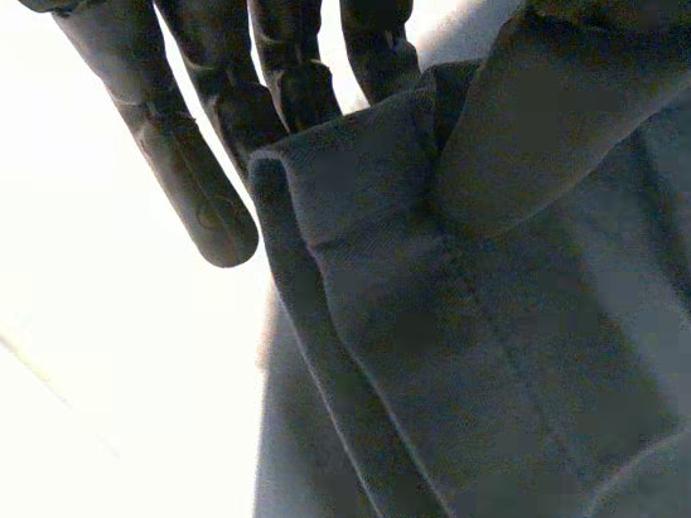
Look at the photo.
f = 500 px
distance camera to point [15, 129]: 23.9 in
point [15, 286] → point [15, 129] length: 7.8 in
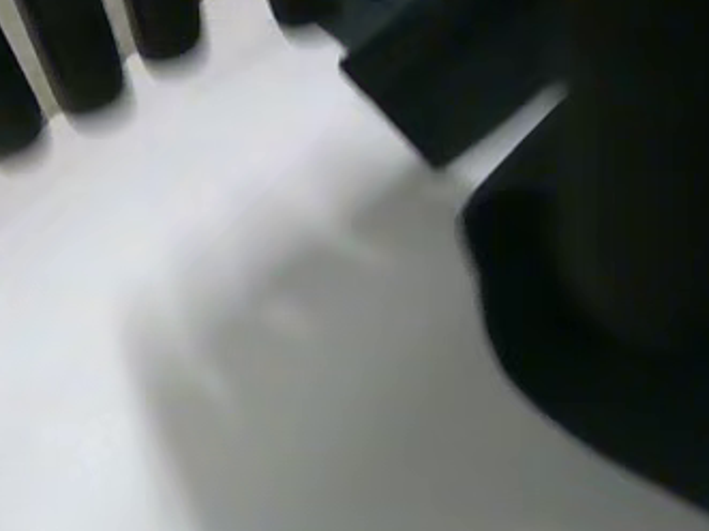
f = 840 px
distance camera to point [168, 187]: 14.7 in
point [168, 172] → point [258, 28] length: 4.5 in
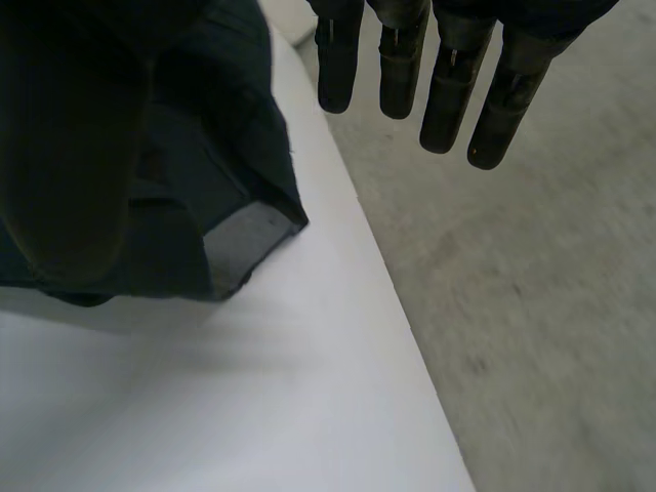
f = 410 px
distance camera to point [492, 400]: 21.8 in
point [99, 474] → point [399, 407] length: 14.2 in
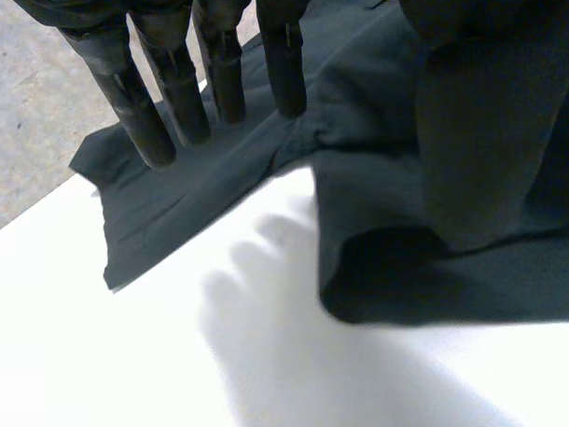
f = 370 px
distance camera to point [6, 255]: 17.7 in
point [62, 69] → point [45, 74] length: 0.9 in
